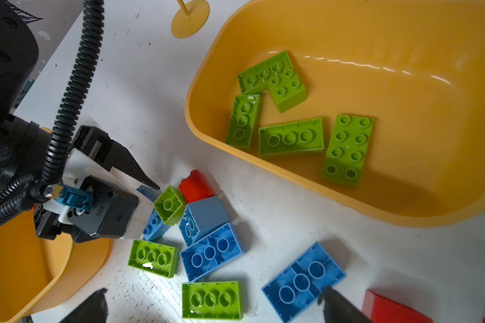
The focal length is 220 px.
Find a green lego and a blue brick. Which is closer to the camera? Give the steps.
Green lego: pixel (349, 143), depth ≈ 20.7 cm
Blue brick: pixel (295, 289), depth ≈ 18.6 cm
Compare the depths: 18.6 < 20.7
Closer: blue brick
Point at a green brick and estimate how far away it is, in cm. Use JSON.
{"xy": [211, 300], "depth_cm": 22.4}
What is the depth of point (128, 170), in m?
0.231
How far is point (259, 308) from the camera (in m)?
0.211
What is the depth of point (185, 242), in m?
0.253
